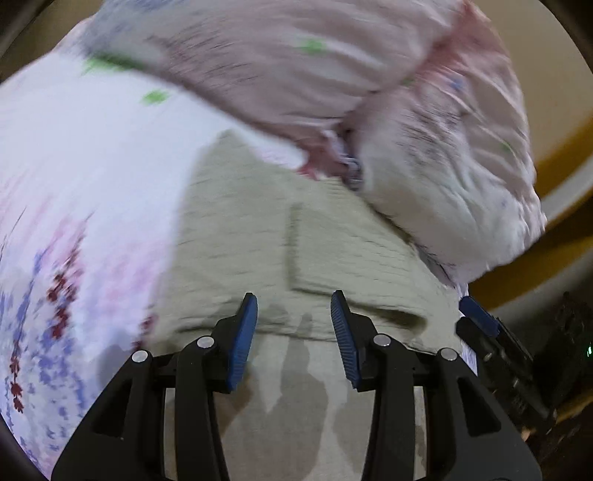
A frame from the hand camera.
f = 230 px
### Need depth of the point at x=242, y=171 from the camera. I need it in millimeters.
190 mm.

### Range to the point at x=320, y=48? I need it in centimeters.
15.8 cm.

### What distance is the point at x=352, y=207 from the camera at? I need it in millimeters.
283 mm.

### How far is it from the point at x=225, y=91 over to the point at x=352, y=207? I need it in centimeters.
20.3 cm.

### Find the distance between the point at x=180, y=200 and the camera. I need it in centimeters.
14.3 cm.

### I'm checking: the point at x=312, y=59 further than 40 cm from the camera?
No.

